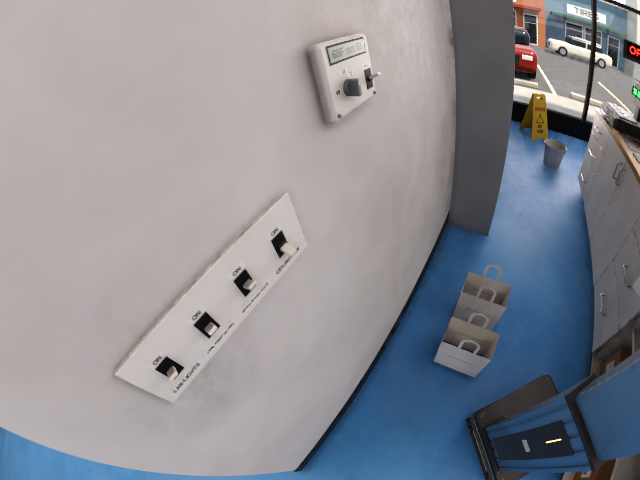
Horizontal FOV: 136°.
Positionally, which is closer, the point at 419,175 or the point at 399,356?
the point at 419,175

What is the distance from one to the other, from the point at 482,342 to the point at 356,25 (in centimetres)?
143.8

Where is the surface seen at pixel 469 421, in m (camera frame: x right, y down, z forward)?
(0.719, 0.873, 0.955)

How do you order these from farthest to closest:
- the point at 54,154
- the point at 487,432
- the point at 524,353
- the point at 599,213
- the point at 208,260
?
the point at 599,213
the point at 524,353
the point at 487,432
the point at 208,260
the point at 54,154

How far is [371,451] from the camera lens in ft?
3.422

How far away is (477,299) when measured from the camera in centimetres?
121.0

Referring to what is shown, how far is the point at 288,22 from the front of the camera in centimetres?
32.0

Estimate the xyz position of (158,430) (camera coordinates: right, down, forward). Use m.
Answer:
(-0.277, 0.327, 0.324)

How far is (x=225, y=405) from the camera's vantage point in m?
0.455

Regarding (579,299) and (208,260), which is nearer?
(208,260)

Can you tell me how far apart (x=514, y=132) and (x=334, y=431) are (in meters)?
3.889

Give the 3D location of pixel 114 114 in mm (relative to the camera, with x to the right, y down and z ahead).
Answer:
(-206, -126, 195)

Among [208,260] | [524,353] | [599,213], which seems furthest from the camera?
[599,213]

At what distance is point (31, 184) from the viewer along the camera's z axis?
14.3 centimetres

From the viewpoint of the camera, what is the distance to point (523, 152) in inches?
96.11

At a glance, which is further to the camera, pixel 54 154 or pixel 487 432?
pixel 487 432

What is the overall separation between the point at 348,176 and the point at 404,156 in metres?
0.356

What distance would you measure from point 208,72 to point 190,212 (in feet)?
0.575

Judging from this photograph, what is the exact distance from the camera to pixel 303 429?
2.767 feet

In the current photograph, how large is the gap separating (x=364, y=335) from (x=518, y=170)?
251.6cm

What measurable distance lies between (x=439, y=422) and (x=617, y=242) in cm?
149.1

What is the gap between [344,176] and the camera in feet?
1.876

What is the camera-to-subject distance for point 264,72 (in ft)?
1.069
